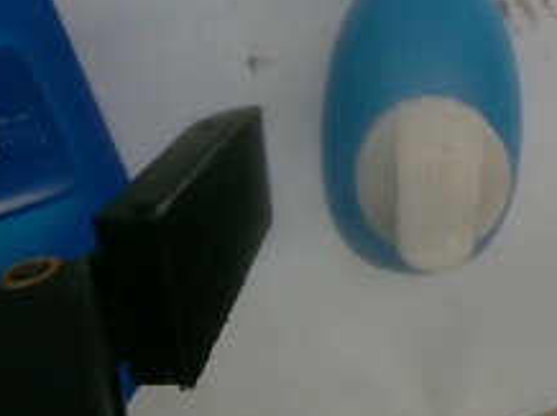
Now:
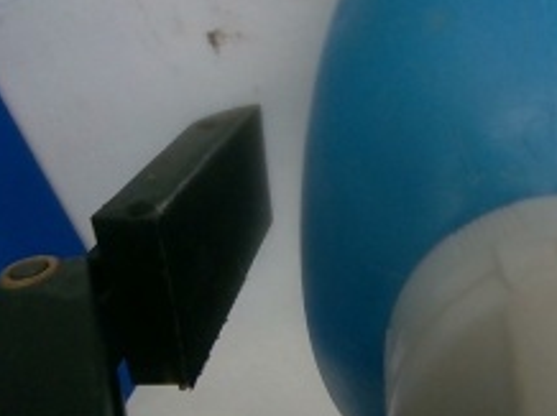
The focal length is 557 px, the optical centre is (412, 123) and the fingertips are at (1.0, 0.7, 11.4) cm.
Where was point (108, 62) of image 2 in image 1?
[175, 78]
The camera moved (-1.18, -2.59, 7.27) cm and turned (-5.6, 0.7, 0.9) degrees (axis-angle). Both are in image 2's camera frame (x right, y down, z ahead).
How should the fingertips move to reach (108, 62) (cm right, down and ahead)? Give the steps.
Match in image 1: (175, 78)
Lens distortion: small
Corrected for the turn = (175, 78) rotated by (5.6, -0.7, -0.9) degrees = (163, 26)
Parallax in x = 163 - 108 = 55 px
Pixels from centre = 163 - 412 = -249 px
Depth = (focal length * move right - pixels from centre * move ahead) / parallax = (557 * (-1.18) - (-249) * 7.27) / 55 = (-657.26 - (-1810.23)) / 55 = 1152.97 / 55 = 21.0 cm
Right of the camera = (x - centre x) * depth / focal length = (108 - 412) * 21.0 / 557 = -11.5 cm
Down from the camera = (y - centre y) * depth / focal length = (62 - 123) * 21.0 / 557 = -2.3 cm
Offset = (right, down, depth) - fingertips = (-11.5, -2.3, 21.0) - (1.0, 0.7, 11.4) = (-12.5, -3.0, 9.6) cm
If I closed now, would that point be between the fingertips? no
